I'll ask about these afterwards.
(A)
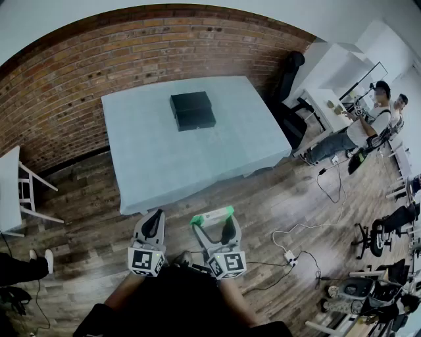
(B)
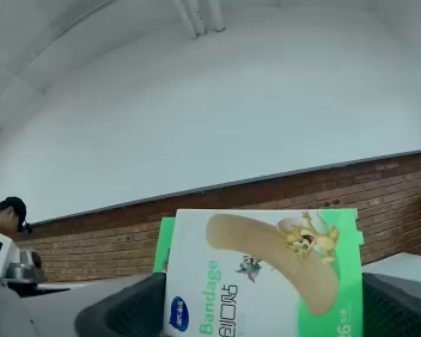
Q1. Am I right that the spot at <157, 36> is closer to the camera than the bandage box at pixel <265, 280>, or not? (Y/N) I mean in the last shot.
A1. N

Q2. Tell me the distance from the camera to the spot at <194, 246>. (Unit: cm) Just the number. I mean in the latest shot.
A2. 8.5

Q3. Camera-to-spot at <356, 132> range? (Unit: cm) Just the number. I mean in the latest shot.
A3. 84.6

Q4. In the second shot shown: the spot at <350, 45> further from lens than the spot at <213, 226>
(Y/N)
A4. Y

